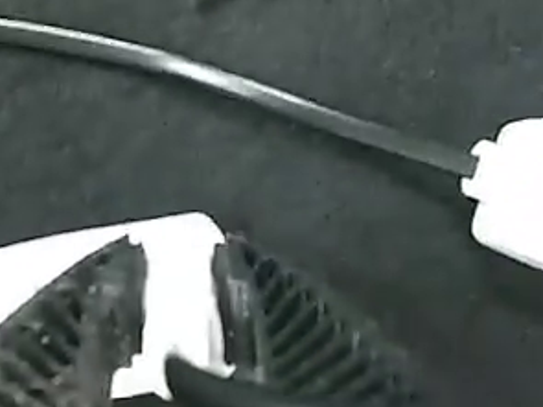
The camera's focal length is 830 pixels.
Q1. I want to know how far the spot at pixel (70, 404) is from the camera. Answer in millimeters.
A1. 95mm

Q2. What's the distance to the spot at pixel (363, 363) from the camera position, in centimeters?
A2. 10.5cm

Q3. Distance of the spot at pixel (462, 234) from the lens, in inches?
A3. 7.3in

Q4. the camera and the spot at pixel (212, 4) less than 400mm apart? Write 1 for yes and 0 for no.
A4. 1

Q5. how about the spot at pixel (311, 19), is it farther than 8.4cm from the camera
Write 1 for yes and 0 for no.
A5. 1

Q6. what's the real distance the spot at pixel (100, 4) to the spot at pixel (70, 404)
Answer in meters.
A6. 0.096m

